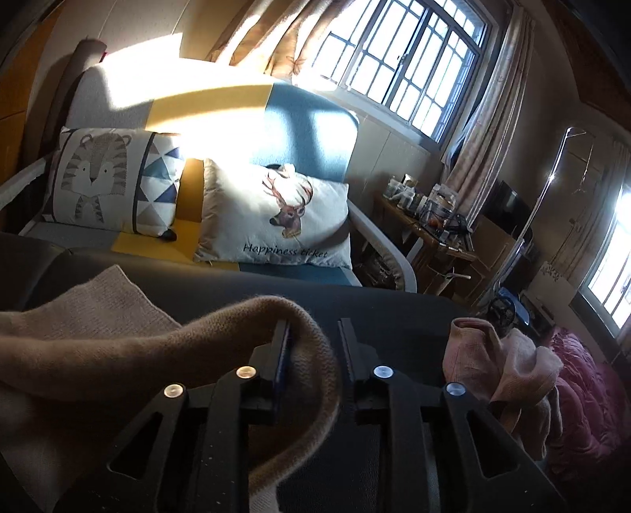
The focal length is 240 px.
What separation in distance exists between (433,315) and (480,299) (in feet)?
5.090

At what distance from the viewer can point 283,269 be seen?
739 millimetres

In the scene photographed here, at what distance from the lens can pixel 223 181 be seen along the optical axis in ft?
2.068

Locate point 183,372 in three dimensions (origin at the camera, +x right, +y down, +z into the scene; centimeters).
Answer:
(-7.0, 5.9, 10.9)

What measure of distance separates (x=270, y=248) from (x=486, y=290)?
68.44 inches

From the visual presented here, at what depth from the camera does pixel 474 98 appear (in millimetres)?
1068

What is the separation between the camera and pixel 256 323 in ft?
0.404

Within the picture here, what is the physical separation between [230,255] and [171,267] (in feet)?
1.093

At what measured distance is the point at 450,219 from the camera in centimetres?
113.3

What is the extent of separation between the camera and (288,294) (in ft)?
1.216

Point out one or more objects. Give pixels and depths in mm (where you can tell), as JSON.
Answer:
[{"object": "sweater", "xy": [221, 336], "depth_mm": 117}, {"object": "tiger", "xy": [103, 178]}, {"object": "cluttered wooden side table", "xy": [430, 221], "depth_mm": 1106}]

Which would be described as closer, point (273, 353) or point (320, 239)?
point (273, 353)

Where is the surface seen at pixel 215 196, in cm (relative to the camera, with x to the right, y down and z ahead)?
(-26.8, -18.9, 62.0)

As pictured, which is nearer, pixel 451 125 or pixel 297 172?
pixel 297 172

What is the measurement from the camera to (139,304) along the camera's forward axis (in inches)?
9.40

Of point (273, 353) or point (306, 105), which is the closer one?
point (273, 353)

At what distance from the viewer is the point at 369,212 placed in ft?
4.448
